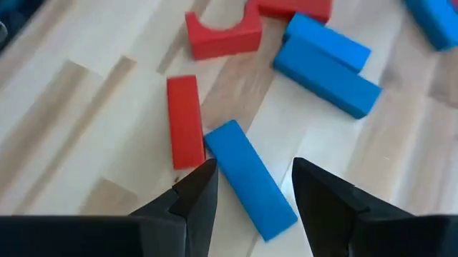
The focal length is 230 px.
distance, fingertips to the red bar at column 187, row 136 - 3 inches
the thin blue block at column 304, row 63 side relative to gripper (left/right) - Right
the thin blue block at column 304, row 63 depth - 8 inches
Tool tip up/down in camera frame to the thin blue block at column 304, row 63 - Up
